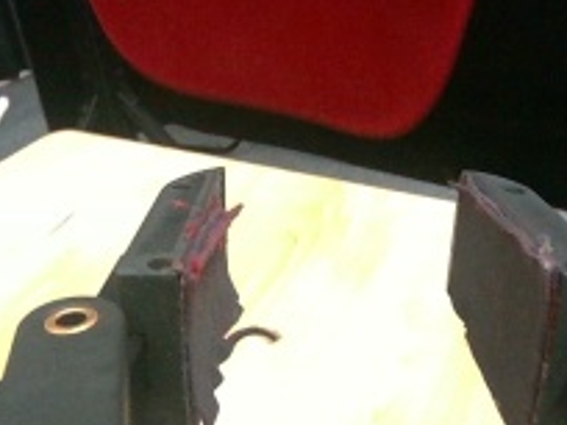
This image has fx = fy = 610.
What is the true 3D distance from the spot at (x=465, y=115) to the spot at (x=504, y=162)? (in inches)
Around 5.4 in, point to point.
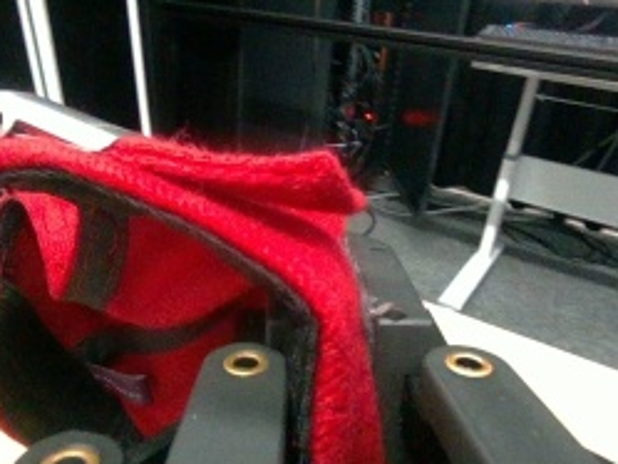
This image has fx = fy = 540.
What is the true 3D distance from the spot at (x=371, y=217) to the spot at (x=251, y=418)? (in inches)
Around 83.9 in, point to point.
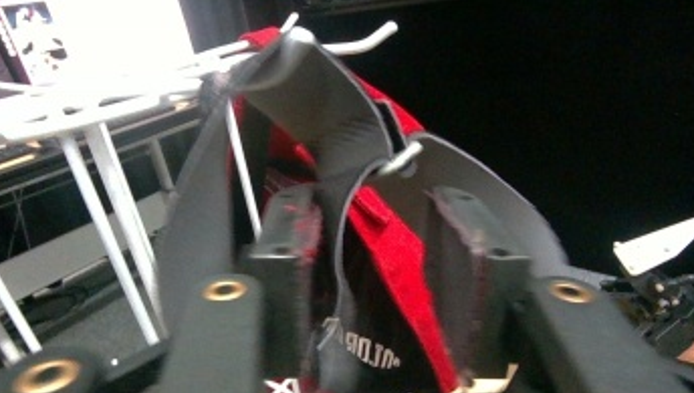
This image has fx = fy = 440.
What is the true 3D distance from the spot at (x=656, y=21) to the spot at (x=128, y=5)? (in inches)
Around 64.7 in, point to point.
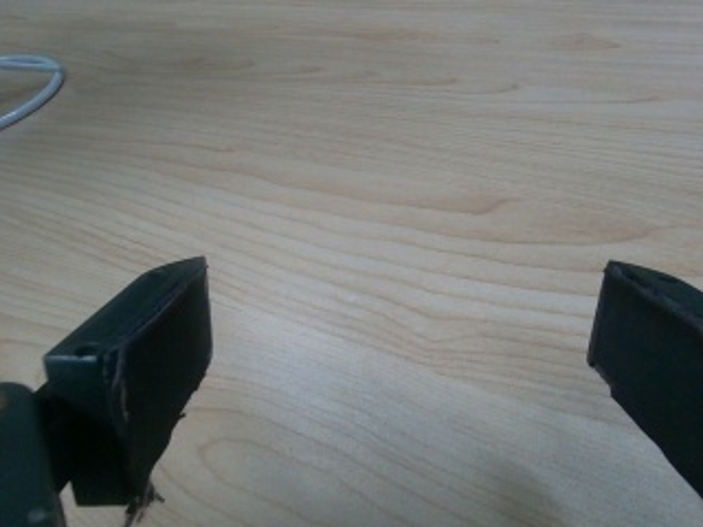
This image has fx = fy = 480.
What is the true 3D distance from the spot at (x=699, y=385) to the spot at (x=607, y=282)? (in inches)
Around 1.0 in, point to point.
